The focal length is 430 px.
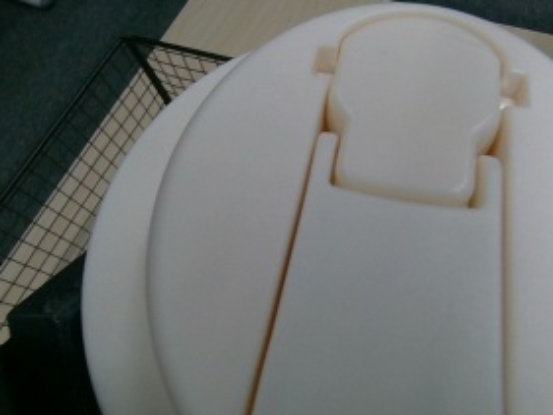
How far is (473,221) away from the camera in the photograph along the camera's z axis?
0.191 feet

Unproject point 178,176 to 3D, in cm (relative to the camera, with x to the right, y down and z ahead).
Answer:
(-1.5, -0.5, 7.0)

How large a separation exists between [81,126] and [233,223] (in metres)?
1.45

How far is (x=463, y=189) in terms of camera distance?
6.0 cm

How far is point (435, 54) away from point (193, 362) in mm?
64

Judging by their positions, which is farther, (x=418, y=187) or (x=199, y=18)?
(x=199, y=18)

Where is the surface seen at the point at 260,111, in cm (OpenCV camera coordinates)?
(-0.2, -1.7, 7.4)

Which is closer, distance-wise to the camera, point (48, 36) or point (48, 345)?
point (48, 345)

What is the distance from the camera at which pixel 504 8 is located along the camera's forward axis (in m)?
1.30

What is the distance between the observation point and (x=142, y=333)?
67 mm

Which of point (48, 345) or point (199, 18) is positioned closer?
point (48, 345)

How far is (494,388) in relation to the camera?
4.9 cm

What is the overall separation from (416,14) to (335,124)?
0.03 m

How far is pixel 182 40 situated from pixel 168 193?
525 mm

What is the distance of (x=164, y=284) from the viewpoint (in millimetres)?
63

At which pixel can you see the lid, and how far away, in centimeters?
[402, 229], 5.9 centimeters

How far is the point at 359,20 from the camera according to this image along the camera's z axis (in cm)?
8.1

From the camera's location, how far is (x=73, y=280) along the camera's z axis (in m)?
0.08
